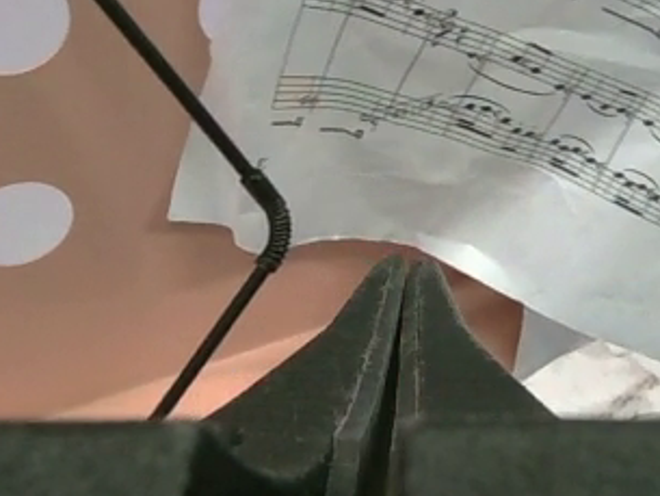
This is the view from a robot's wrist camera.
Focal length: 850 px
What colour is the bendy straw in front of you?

Black

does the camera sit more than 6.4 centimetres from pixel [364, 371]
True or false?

True.

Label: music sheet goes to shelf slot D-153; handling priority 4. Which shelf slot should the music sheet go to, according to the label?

Shelf slot D-153

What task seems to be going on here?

You may be about to pick up the bendy straw or the sheet music, though the photo doesn't make the task clear.

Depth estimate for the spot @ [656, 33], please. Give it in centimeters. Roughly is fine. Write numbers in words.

Eighteen centimetres.

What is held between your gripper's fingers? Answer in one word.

Nothing

